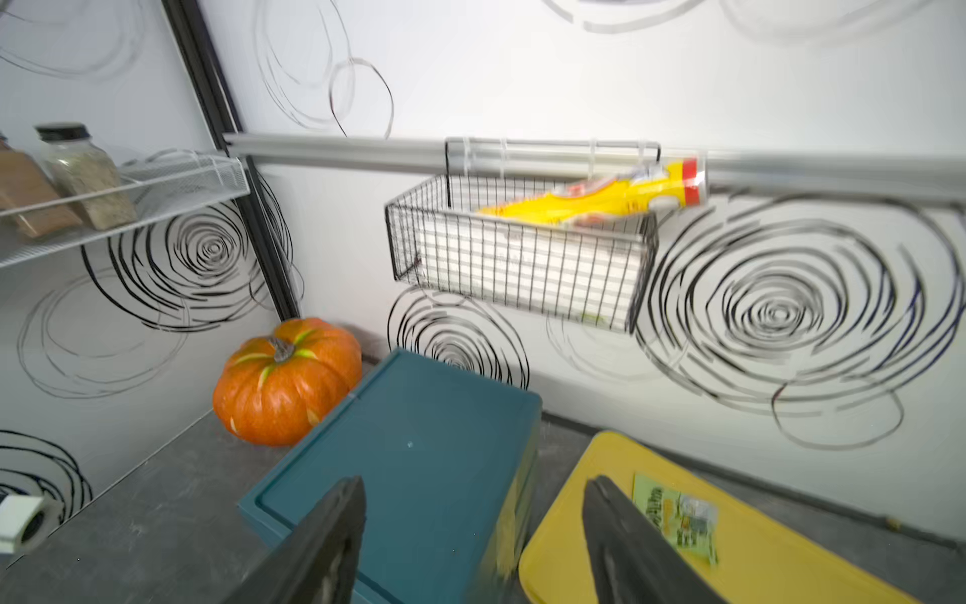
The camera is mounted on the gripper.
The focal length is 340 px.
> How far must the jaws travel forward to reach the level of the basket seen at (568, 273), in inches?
8.9 inches
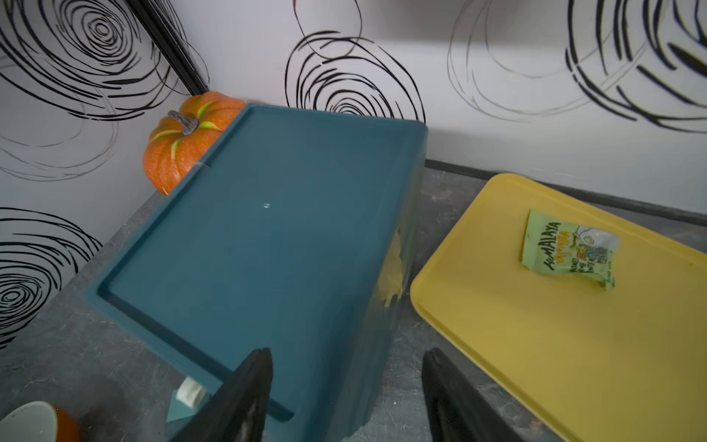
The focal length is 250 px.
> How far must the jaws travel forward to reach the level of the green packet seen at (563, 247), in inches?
8.7 inches
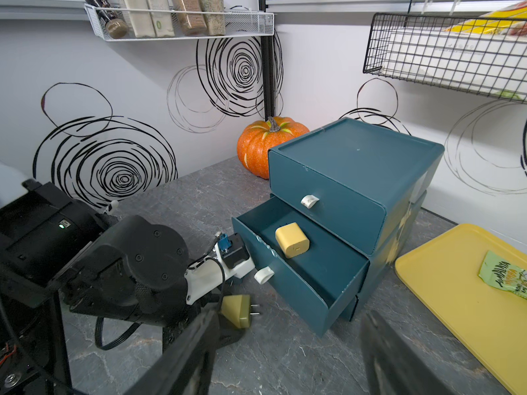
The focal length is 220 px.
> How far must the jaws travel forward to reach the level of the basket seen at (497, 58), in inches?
11.2 inches
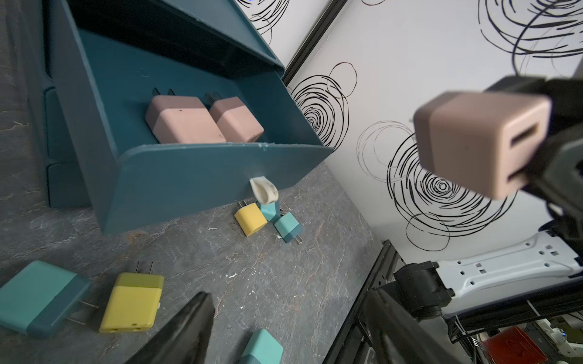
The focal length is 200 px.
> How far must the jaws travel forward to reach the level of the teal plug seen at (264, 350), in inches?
2.8 inches
